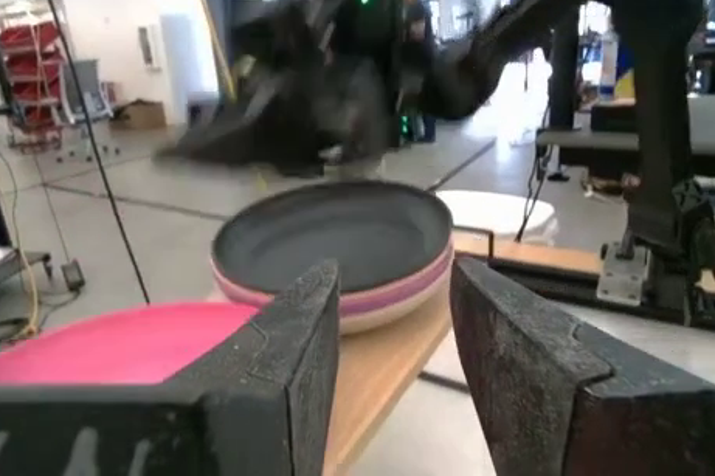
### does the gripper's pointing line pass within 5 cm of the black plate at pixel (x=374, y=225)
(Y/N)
N

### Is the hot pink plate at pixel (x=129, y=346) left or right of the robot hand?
left

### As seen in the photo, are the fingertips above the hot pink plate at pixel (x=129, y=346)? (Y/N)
Y

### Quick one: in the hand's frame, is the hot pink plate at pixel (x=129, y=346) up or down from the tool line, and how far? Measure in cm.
13.6 cm down

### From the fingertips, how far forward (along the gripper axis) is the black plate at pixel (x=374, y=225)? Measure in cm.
about 31.5 cm

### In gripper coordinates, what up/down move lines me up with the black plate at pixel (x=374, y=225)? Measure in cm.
11.7 cm down

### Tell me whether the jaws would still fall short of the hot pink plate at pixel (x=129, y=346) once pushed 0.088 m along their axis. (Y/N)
Y

